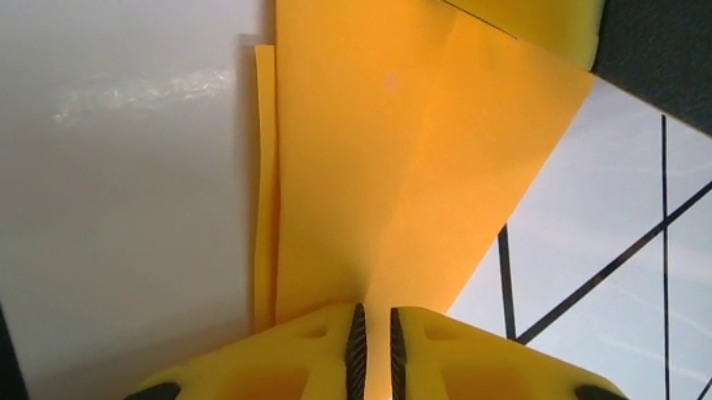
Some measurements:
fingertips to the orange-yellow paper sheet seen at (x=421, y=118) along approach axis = 2.6 cm
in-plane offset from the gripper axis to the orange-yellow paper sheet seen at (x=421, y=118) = right by 0.9 cm; up by 3.0 cm
